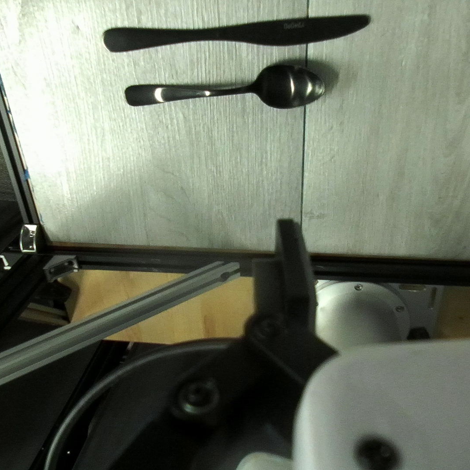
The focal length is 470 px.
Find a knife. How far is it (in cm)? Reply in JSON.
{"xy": [293, 31], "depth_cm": 41.4}
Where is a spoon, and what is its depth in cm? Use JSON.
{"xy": [287, 85], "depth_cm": 42.3}
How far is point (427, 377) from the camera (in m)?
0.077
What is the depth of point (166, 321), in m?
0.623
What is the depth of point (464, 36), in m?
0.399
